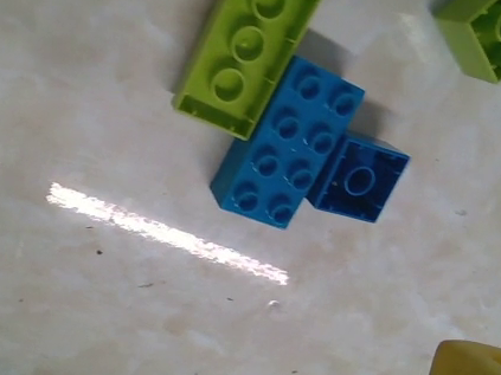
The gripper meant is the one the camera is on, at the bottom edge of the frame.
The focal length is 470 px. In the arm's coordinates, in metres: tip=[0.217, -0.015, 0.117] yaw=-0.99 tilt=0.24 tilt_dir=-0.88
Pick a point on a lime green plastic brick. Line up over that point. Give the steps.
Lime green plastic brick: pixel (268, 1)
Going straight down, the gripper lands at: (137, 165)
Error right in the image: about 0.047 m
Error up in the image: about 0.062 m
Image right, in the arm's axes = (cos(yaw), sin(yaw)) = (cos(-0.99), sin(-0.99)) = (0.549, -0.836)
Image up, in the arm's axes = (-sin(yaw), cos(yaw)) = (0.836, 0.549)
Move = error right * image right + error up * image up = 0.047 * (0.549, -0.836) + 0.062 * (0.836, 0.549) = (0.078, -0.005) m
New position = tip + move = (0.217, -0.015) + (0.078, -0.005) = (0.295, -0.020) m
Distance to move = sqrt(0.078^2 + (-0.005)^2) = 0.078 m
Lined up before moving (within 0.02 m)? 0.078 >= 0.02, so no
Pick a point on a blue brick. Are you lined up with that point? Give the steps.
Blue brick: pixel (268, 173)
Going straight down, the gripper lands at: (137, 165)
Error right in the image: about 0.047 m
Error up in the image: about 0.003 m
Image right, in the arm's axes = (cos(yaw), sin(yaw)) = (cos(-0.99), sin(-0.99)) = (0.549, -0.836)
Image up, in the arm's axes = (-sin(yaw), cos(yaw)) = (0.836, 0.549)
Move = error right * image right + error up * image up = 0.047 * (0.549, -0.836) + 0.003 * (0.836, 0.549) = (0.028, -0.038) m
New position = tip + move = (0.217, -0.015) + (0.028, -0.038) = (0.245, -0.053) m
Distance to move = sqrt(0.028^2 + (-0.038)^2) = 0.047 m
Lined up (within 0.02 m)? 0.047 >= 0.02, so no
